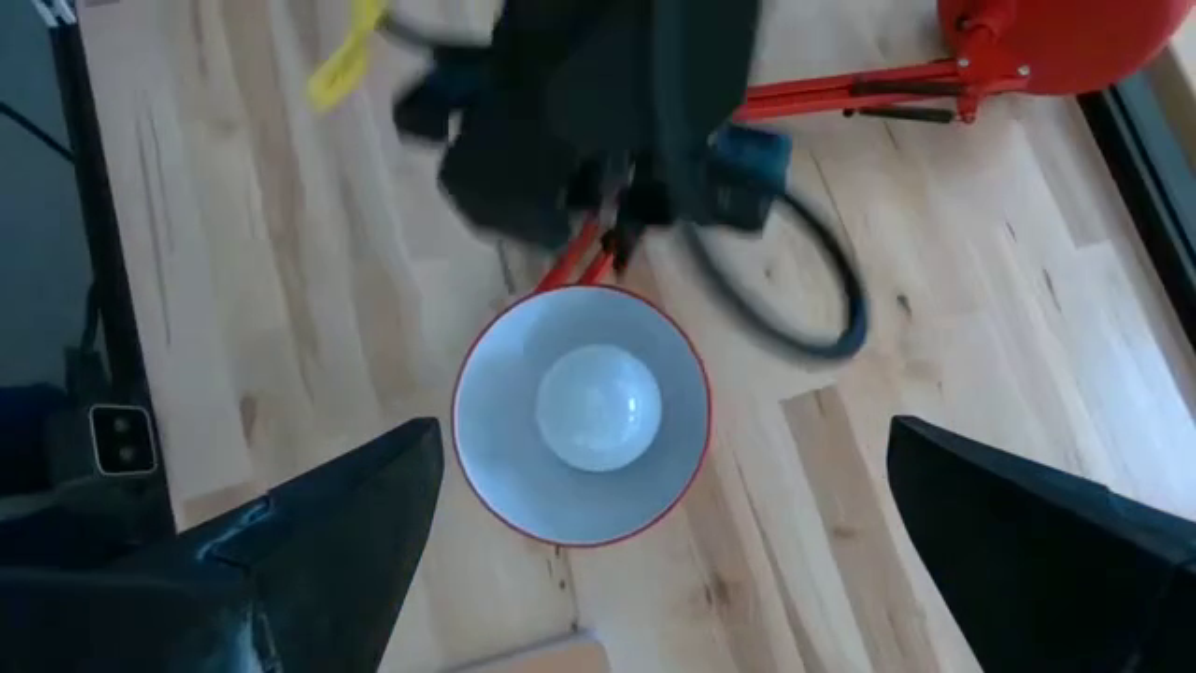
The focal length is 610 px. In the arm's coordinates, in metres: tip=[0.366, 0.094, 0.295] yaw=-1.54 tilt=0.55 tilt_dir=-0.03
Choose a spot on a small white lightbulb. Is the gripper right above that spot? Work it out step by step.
Small white lightbulb: pixel (598, 406)
Spot straight below the gripper: (618, 449)
Gap right in the image ≈ -0.009 m
Gap up in the image ≈ 0.020 m
Image right, in the arm's axes = (cos(yaw), sin(yaw)) = (cos(-1.54), sin(-1.54)) = (0.031, -1.000)
Image up, in the arm's axes = (-sin(yaw), cos(yaw)) = (1.000, 0.031)
Move = gap right · image right + gap up · image up = -0.009 · (0.031, -1.000) + 0.020 · (1.000, 0.031) = (0.020, 0.010) m
Target = tip + move = (0.366, 0.094) + (0.020, 0.010) = (0.386, 0.104) m
Length of the move = √(0.020² + 0.010²) = 0.022 m
Lined up (within 0.02 m)? 0.022 ≥ 0.02, so no
